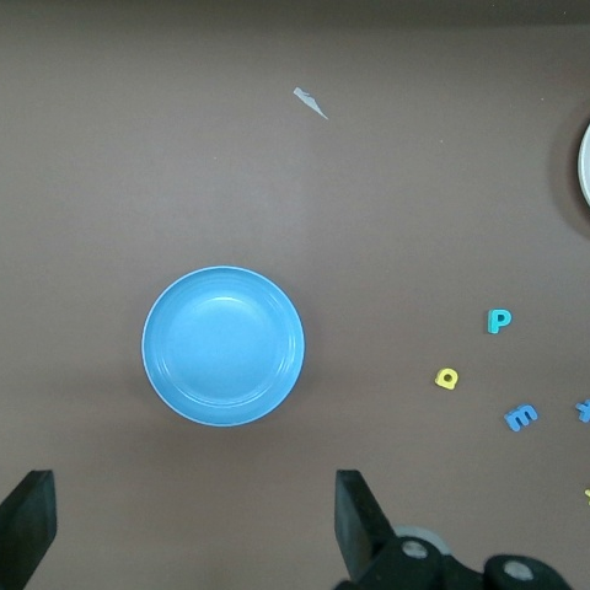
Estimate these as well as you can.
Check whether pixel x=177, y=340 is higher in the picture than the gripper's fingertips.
yes
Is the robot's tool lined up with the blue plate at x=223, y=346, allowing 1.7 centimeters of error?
no
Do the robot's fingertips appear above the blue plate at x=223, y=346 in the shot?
no
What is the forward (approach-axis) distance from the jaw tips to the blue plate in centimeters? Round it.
about 43 centimeters
